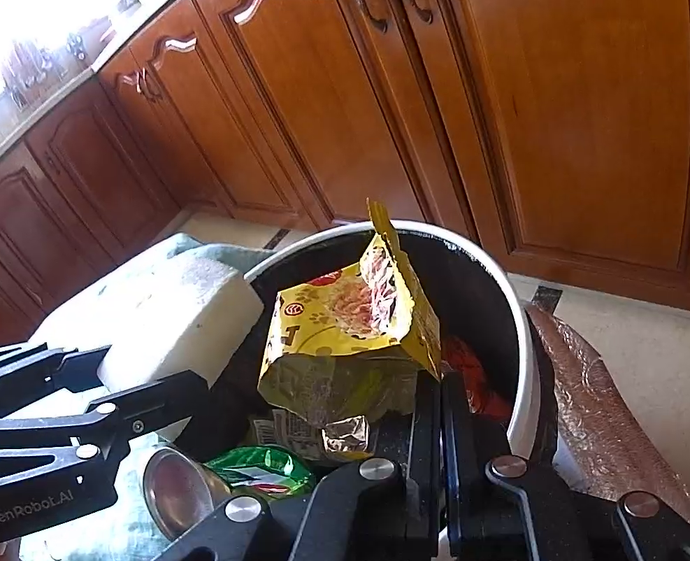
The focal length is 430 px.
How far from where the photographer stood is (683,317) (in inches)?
21.04

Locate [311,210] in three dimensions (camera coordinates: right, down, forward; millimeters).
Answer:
(-79, -157, 975)

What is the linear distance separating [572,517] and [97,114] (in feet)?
5.301

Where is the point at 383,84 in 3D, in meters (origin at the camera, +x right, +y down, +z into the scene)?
(0.046, -0.277, 0.569)

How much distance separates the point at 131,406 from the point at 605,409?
418 mm

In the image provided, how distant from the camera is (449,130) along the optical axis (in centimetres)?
56.0

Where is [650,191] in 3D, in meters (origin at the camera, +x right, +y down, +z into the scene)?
(0.368, -0.111, 0.423)

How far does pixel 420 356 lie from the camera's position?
0.378ft

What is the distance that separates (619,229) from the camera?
1.643ft

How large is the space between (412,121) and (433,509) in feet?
1.933

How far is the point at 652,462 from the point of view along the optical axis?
12.23 inches

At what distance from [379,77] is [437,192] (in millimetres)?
212

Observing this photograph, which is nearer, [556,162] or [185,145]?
[556,162]

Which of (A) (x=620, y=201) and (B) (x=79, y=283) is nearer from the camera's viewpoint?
(A) (x=620, y=201)

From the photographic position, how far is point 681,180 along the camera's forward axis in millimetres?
379

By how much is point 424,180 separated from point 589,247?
281 millimetres

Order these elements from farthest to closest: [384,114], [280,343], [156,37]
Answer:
1. [156,37]
2. [384,114]
3. [280,343]

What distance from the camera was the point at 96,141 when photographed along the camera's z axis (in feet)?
4.193

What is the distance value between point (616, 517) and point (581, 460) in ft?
1.021

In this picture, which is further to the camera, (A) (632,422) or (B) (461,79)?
(B) (461,79)

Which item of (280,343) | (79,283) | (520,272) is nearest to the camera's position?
(280,343)

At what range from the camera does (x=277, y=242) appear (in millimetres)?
1153

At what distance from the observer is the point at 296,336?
0.404 feet
